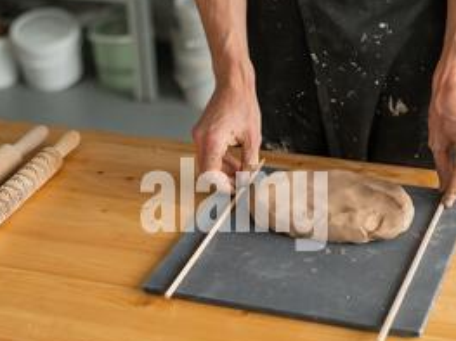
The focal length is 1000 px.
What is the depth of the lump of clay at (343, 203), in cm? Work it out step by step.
Edge pixels: (250, 207), (414, 207)
Actual span ≈ 20.9 cm
Apparent span = 414 − 250 = 164 px
Depth = focal length × actual span ÷ apparent span = 1000 × 20.9 ÷ 164 = 127.4 cm
